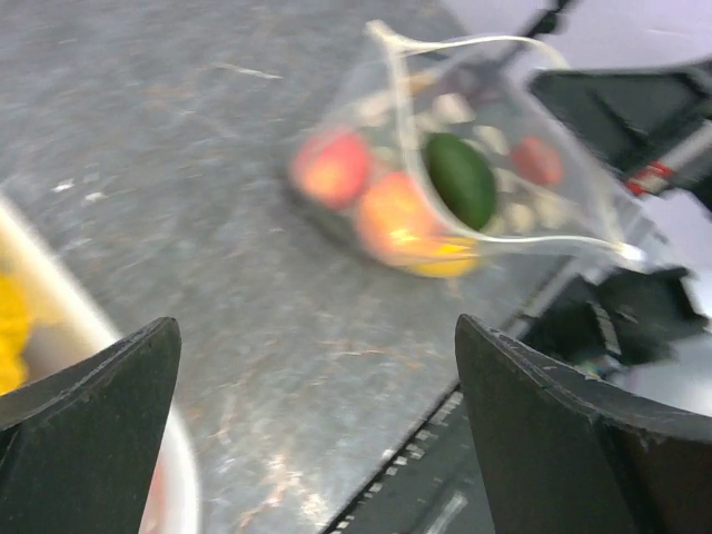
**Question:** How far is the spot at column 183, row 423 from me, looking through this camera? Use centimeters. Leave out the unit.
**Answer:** 35.6

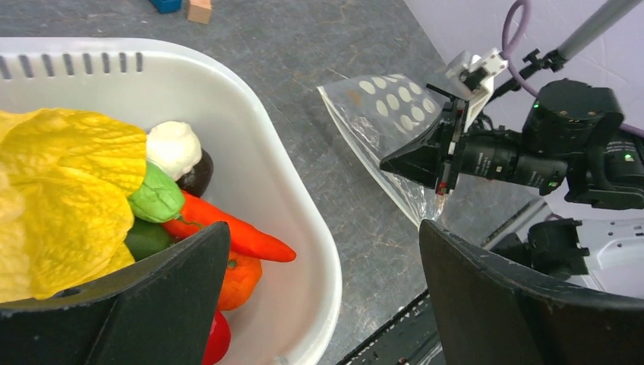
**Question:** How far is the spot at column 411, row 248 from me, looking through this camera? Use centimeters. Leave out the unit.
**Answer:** 51.6

